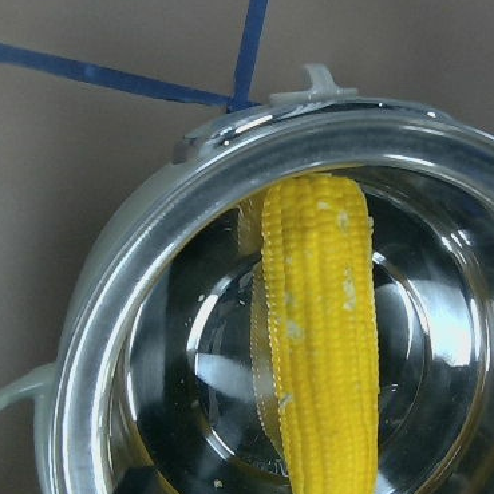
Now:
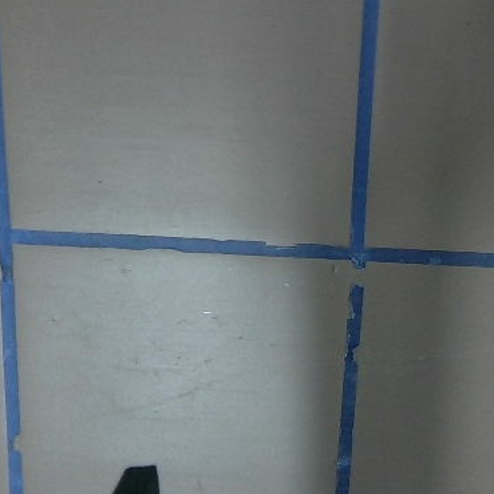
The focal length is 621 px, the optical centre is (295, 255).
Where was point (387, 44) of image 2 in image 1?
out of view
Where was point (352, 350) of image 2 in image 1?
out of view
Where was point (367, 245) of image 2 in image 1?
out of view
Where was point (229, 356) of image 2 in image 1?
out of view
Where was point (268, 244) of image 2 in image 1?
out of view
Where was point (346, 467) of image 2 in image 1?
out of view
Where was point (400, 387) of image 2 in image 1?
out of view
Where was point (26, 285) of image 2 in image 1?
out of view
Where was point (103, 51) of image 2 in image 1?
out of view
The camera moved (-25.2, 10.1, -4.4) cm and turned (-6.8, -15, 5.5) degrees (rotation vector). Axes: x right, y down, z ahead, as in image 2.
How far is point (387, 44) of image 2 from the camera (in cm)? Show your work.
In image 1: out of view, so can't triangulate
Depth by eye ≈ 39.5 cm
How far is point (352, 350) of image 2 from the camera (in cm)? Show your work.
In image 1: out of view, so can't triangulate
Depth by eye ≈ 43.8 cm
